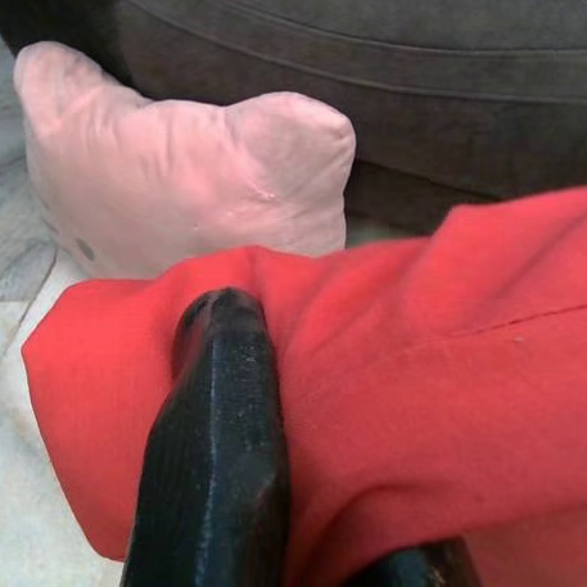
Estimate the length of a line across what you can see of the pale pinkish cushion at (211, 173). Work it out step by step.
Physical size ≈ 36.6 cm
Edges: (28, 154), (343, 187)
Size in pixels = √((343 - 28)² + (187 - 154)²) = 317 px
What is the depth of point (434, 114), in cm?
47.3
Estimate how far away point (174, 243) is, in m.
0.580
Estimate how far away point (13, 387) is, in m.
0.725
